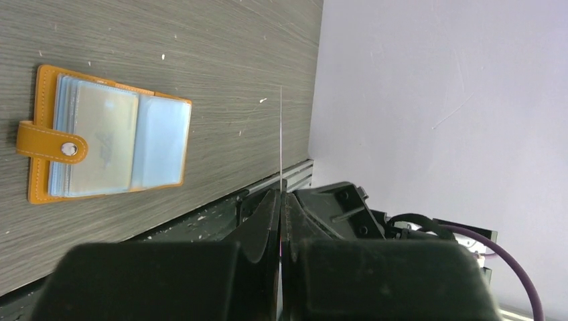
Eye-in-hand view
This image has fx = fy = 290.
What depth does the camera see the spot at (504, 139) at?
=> 65.0 cm.
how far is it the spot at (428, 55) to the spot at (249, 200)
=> 54.2 cm.
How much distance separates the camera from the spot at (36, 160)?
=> 21.0 cm.
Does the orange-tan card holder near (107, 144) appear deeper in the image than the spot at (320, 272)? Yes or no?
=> Yes.
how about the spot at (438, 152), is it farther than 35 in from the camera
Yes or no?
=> No.
